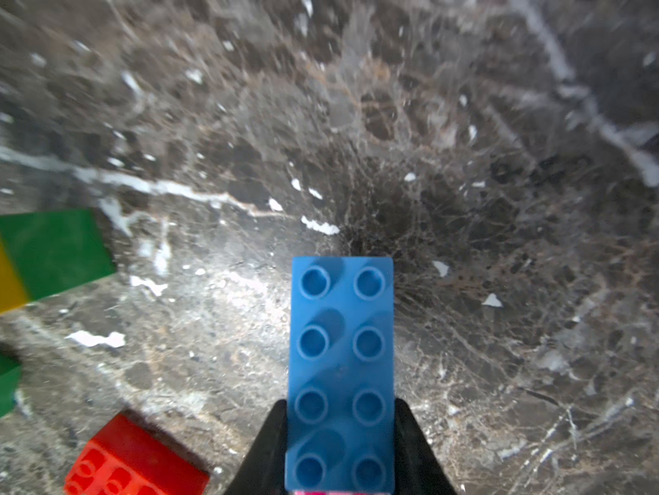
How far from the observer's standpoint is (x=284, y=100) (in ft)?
0.393

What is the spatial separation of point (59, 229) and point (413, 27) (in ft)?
0.547

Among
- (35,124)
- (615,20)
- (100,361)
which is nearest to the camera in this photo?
(615,20)

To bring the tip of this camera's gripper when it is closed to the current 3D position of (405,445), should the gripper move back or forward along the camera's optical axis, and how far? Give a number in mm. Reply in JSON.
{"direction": "back", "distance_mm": 23}

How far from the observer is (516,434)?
138mm

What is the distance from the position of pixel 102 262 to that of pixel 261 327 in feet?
0.270

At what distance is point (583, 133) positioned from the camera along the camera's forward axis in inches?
4.36

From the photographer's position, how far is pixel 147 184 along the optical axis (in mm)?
132

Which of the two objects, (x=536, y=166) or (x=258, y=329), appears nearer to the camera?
(x=536, y=166)

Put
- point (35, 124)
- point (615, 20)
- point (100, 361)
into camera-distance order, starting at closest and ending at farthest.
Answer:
point (615, 20), point (35, 124), point (100, 361)

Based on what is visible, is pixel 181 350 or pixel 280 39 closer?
pixel 280 39

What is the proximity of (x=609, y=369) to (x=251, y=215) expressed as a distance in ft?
0.597

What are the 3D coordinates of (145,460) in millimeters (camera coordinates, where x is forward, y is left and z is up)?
(150, 100, -107)

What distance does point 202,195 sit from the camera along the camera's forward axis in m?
0.131

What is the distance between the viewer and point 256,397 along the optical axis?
0.486 feet

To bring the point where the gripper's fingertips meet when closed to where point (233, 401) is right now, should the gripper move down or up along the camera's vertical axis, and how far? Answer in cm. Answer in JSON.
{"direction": "down", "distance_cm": 2.5}

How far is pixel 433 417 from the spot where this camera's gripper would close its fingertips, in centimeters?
7.5

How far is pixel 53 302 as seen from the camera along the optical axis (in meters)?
0.149

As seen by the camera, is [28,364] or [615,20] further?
[28,364]

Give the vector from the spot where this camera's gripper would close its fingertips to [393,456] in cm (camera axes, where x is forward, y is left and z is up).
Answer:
(-1.8, -1.5, -0.1)

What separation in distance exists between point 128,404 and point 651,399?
0.885ft

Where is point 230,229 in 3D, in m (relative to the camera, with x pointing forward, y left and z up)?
(0.132, 0.047, 0.007)

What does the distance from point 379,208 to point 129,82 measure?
0.396ft

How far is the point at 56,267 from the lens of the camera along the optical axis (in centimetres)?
11.7

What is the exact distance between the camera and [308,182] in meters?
0.125

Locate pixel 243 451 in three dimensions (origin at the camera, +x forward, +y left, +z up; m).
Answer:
(0.156, 0.048, -0.108)

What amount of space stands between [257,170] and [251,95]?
29mm
